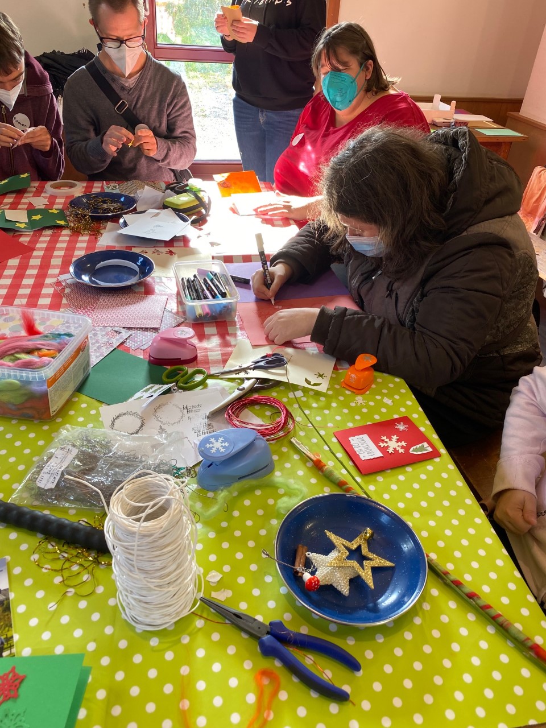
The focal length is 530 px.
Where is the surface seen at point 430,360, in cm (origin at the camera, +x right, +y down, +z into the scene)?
(34, -1, 116)

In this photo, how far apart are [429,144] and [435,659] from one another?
110 cm

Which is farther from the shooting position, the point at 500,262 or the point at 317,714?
the point at 500,262

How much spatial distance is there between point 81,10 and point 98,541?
3.44 meters

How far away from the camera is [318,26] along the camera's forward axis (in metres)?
2.47

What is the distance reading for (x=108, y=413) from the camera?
1035 millimetres

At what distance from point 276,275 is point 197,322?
0.88 feet

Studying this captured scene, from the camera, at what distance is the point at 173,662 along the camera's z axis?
0.66 metres

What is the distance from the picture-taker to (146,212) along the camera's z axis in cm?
184

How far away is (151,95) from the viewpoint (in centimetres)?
222

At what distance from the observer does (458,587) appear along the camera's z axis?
755 mm

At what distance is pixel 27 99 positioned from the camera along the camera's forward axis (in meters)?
2.24

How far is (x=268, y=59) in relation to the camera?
103 inches

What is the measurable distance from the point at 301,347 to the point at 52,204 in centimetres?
120

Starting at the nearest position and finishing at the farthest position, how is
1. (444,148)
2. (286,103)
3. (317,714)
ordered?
(317,714) < (444,148) < (286,103)

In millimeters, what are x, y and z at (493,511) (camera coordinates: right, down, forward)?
(472, 316, 1146)

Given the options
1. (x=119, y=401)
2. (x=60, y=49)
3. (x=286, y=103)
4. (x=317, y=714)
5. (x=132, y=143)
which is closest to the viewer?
(x=317, y=714)

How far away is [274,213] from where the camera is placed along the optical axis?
6.43 ft

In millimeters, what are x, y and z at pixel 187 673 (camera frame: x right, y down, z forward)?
(-105, 378, 654)

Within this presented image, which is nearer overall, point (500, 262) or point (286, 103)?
point (500, 262)

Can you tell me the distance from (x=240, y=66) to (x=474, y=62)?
6.67 feet

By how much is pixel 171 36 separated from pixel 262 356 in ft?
10.5

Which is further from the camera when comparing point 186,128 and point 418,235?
point 186,128
